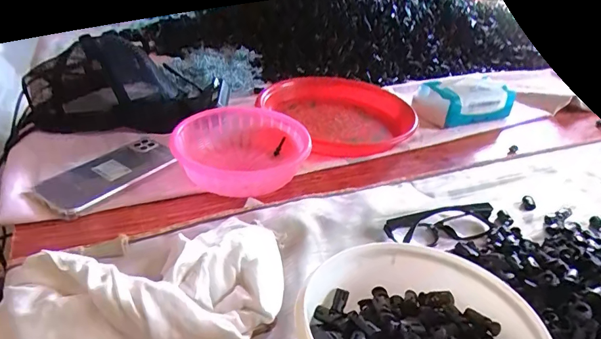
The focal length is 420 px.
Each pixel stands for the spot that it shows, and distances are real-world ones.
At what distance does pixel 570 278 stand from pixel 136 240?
41.6 cm

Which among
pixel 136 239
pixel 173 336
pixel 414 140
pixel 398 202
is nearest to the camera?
pixel 173 336

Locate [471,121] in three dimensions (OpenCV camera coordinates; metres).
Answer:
(0.291, -0.082, 0.718)

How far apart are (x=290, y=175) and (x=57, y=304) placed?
29.9 centimetres

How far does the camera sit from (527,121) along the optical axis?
2.548 feet

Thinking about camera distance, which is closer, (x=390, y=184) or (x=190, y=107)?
(x=390, y=184)

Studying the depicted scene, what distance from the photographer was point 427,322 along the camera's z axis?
1.084 feet

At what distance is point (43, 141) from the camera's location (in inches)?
23.22

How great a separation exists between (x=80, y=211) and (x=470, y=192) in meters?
0.483

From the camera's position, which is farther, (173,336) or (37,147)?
(37,147)

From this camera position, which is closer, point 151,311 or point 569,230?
point 151,311

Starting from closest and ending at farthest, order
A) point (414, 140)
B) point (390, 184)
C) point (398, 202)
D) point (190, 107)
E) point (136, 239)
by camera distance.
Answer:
point (136, 239) → point (398, 202) → point (390, 184) → point (414, 140) → point (190, 107)

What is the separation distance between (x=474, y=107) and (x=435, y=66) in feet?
0.996

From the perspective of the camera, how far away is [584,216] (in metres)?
0.524

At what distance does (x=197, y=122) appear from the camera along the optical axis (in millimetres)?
629

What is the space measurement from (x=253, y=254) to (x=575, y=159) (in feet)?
1.817

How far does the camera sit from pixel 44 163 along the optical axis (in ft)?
1.908

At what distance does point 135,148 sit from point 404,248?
1.431 ft

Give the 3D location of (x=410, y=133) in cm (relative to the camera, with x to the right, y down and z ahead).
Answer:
(17.0, -5.6, 65.2)

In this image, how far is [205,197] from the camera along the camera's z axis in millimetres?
532

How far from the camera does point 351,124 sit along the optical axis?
0.714 m

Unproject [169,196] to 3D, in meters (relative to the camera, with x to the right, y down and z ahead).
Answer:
(-0.166, 0.034, 0.533)

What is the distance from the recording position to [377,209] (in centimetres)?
48.3
